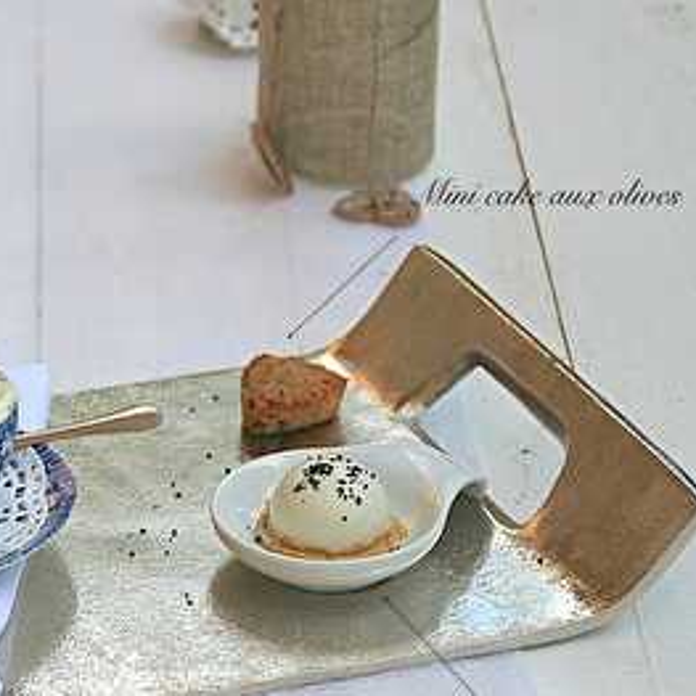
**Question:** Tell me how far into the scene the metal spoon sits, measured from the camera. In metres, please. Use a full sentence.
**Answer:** From the look of it, the metal spoon is 1.43 m from the camera.

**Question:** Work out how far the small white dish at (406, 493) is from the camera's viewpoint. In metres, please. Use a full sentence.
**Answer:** The small white dish at (406, 493) appears at a camera distance of 1.41 m.

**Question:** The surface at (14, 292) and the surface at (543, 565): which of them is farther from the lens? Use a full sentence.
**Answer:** Ranking the surface at (14, 292) and the surface at (543, 565) by depth, the farther comes out as the surface at (14, 292).

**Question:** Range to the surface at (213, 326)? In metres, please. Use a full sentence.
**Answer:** From where the picture was taken, the surface at (213, 326) is about 1.66 m away.

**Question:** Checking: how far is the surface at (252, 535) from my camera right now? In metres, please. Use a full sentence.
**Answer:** The surface at (252, 535) sits 1.39 m from the camera.

